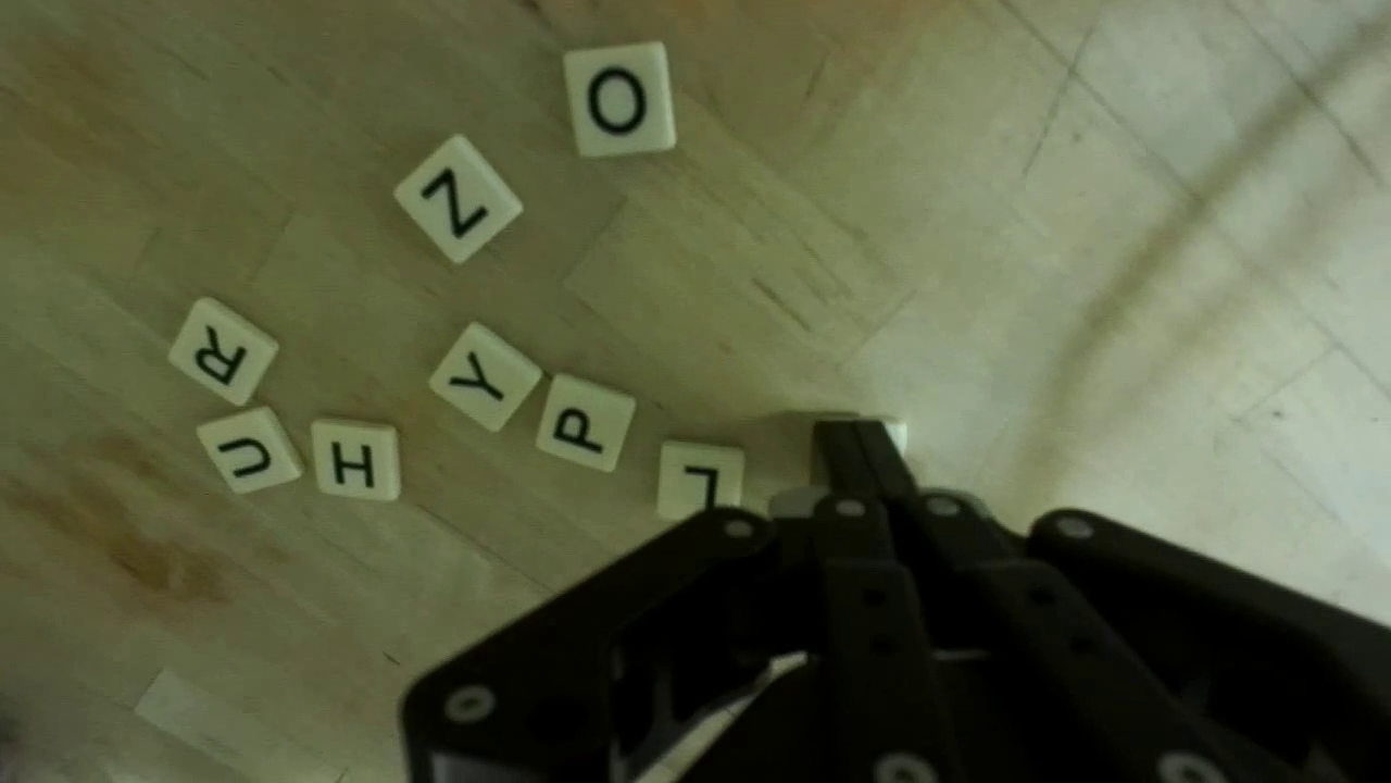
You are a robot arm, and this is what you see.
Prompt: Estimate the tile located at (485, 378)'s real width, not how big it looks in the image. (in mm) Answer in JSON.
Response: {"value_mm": 19}

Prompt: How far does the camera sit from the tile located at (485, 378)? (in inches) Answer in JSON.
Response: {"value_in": 6.8}

